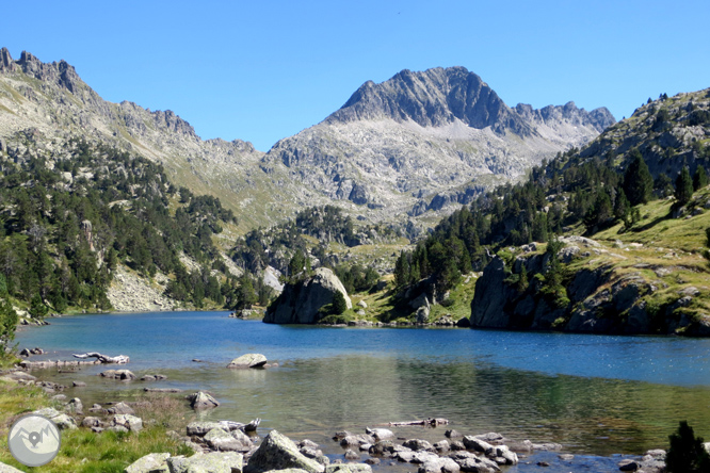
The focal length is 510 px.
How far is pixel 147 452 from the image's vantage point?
2366 centimetres

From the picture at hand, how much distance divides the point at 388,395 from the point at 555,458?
21867 millimetres

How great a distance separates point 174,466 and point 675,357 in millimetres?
67877

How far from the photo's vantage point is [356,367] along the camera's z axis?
69.8m

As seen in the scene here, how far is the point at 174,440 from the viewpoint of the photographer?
28.4 meters

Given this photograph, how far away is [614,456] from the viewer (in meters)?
29.3

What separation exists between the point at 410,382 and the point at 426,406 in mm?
12212

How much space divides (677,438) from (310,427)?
2629 centimetres

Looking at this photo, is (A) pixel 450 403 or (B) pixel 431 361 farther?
(B) pixel 431 361

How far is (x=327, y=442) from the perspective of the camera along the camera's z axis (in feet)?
108

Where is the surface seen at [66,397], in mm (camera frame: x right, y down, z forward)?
(-24909, 13951, 43906)

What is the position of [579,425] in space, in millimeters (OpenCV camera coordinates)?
(16128, 13599, 36531)

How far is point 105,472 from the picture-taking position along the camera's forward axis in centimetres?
1969

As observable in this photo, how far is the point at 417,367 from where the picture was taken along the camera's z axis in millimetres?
68750

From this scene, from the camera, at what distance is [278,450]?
23.9 m

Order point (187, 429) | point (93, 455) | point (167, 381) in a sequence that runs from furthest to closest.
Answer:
point (167, 381) > point (187, 429) > point (93, 455)

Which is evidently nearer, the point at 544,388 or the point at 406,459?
the point at 406,459

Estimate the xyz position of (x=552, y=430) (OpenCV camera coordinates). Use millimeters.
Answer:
(13787, 13564, 35438)

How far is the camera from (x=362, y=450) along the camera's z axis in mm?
31078

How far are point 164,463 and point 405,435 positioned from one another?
19.3 meters

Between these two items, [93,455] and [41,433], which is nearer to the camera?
[41,433]

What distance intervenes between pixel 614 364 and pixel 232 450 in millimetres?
52557

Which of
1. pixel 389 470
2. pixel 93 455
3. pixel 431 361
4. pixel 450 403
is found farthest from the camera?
pixel 431 361
